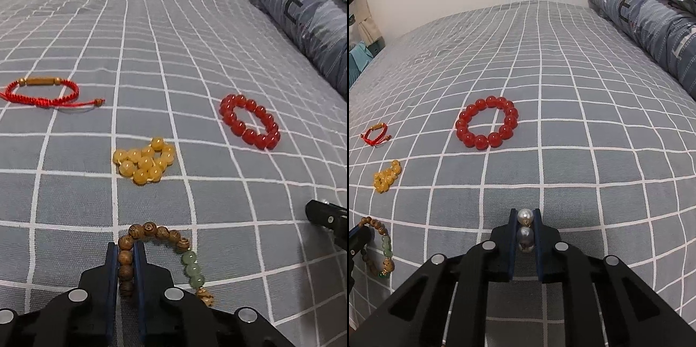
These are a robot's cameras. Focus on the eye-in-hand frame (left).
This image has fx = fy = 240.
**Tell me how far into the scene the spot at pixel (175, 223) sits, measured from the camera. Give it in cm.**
It's 14.5 cm away.

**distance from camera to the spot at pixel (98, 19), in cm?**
35.7 cm.

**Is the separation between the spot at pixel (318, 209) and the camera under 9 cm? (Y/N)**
N

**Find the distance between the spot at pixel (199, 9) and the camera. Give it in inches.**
Close to 22.8 in.

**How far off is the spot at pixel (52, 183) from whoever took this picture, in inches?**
Maybe 5.3 in.

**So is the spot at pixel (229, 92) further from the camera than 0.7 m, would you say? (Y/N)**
N

